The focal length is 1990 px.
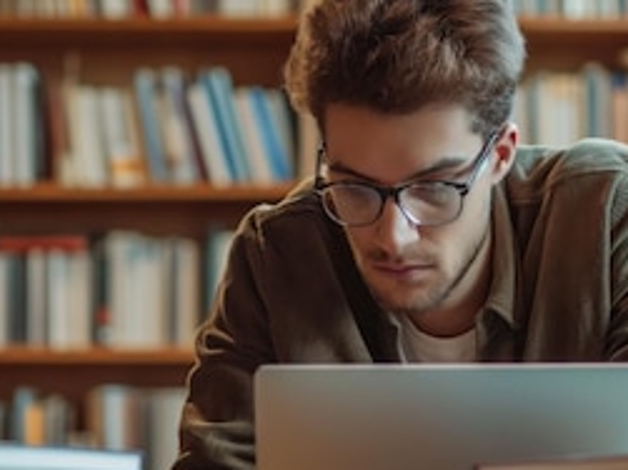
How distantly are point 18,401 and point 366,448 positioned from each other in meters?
3.01

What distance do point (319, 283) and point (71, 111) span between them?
2.35m

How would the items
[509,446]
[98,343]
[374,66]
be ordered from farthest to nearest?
[98,343], [374,66], [509,446]

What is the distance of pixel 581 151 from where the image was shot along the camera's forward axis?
2.15 m

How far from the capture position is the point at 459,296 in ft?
6.82

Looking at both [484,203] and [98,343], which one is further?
[98,343]

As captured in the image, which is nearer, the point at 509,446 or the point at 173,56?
the point at 509,446

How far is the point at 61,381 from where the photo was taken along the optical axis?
175 inches

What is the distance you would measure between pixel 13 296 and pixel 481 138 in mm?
2552

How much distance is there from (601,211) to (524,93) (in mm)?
2344

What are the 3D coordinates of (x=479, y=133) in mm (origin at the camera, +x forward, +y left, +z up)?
(1911, -159, 97)

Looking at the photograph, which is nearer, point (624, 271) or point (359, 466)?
point (359, 466)

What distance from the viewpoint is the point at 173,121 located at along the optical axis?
14.1 feet

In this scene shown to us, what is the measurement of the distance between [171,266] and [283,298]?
7.44 ft

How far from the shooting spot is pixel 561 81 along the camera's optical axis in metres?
4.34

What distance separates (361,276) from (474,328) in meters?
0.13

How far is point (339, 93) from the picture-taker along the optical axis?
1.87 m

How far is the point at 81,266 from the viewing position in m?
4.33

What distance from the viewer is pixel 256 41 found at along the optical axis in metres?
4.43

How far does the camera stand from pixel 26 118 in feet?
14.2

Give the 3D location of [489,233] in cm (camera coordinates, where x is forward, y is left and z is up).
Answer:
(208, -18, 0)

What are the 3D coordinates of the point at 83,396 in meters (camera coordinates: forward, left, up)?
(4.42, 0.51, -0.36)

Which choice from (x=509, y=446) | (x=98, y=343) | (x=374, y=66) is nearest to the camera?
(x=509, y=446)
